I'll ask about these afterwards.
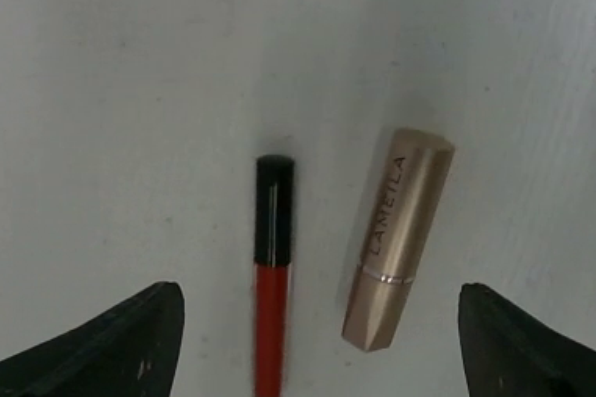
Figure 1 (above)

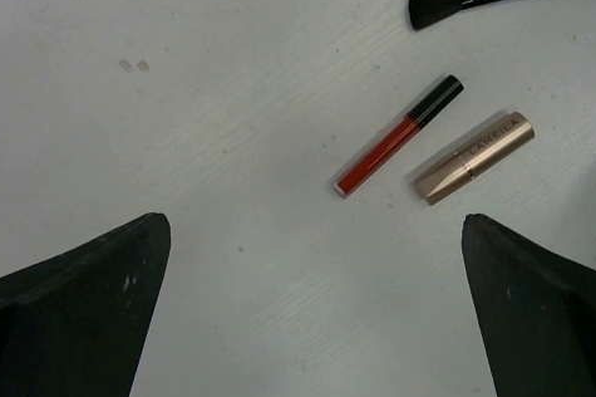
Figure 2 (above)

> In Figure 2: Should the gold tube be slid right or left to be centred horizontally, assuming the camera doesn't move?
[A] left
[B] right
[A] left
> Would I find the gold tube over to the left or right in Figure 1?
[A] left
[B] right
[B] right
